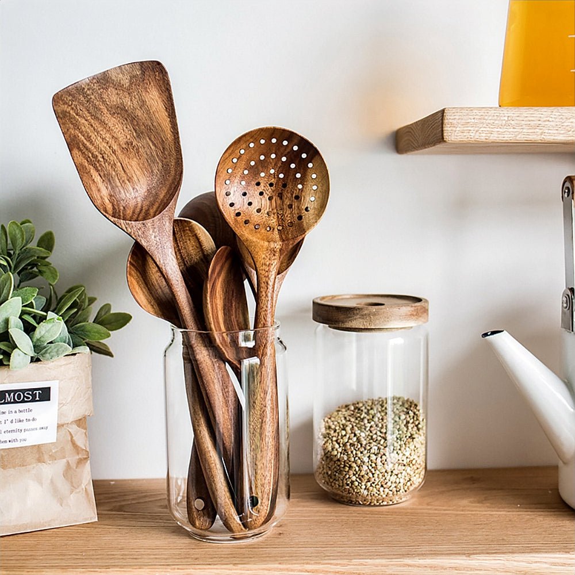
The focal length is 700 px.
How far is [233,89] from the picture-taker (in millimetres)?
854

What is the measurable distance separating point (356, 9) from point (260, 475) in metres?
0.56

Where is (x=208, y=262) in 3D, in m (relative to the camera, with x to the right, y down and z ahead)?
(-0.08, -0.03, 0.73)

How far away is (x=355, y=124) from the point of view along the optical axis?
867 millimetres

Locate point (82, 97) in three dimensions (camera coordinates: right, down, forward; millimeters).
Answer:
(-202, -188, 688)

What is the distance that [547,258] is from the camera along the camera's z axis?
0.90 meters

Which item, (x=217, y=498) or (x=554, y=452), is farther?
(x=554, y=452)

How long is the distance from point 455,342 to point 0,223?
0.59 meters

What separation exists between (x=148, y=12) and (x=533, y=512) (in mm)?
733

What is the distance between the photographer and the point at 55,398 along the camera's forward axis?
72 centimetres

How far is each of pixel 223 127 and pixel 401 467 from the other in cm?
45

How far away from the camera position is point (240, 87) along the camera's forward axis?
2.80 feet

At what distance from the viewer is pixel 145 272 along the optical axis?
28.1 inches

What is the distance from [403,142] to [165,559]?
53 centimetres

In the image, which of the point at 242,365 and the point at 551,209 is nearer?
the point at 242,365

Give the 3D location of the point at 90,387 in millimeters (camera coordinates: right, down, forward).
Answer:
(-216, 110, 767)

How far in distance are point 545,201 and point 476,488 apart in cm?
37

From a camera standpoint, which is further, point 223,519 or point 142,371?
point 142,371

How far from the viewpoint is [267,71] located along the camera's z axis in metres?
0.85

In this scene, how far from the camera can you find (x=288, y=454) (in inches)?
29.8

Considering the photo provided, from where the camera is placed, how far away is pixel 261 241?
699 mm
